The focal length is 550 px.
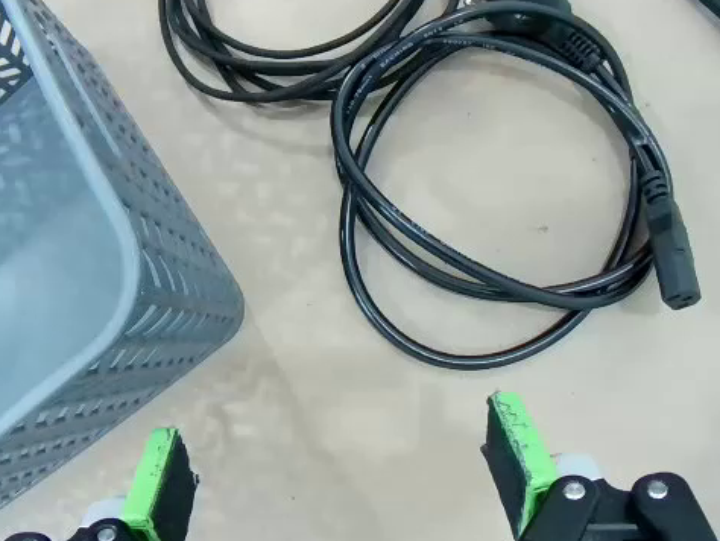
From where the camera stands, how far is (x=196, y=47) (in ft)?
0.852

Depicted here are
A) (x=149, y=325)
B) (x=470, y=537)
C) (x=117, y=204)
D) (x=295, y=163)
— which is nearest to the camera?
(x=117, y=204)

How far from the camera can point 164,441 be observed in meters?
0.119

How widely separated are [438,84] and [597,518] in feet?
0.700

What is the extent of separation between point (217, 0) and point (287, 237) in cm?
14.3

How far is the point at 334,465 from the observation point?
0.237 meters

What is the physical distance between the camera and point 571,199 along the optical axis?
0.241 meters

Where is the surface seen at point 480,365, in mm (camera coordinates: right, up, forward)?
(52, -41, 232)

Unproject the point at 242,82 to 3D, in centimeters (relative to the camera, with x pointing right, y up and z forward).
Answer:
(-6.0, 9.6, 26.5)

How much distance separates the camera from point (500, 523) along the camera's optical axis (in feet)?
0.744

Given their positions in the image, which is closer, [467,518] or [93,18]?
[467,518]

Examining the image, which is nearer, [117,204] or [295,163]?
[117,204]

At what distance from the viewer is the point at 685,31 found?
0.804 ft

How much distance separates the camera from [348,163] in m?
0.226

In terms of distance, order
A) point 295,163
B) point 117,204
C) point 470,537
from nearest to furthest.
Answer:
point 117,204 → point 470,537 → point 295,163

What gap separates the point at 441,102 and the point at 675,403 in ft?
0.598

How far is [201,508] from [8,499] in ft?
0.363

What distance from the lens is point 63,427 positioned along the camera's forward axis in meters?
0.177

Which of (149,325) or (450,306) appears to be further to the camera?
(450,306)

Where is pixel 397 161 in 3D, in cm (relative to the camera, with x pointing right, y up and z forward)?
(1.7, 5.0, 25.1)

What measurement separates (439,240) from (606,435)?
11.9cm

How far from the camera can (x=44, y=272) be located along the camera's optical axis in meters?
0.260

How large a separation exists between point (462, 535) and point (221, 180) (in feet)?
0.665
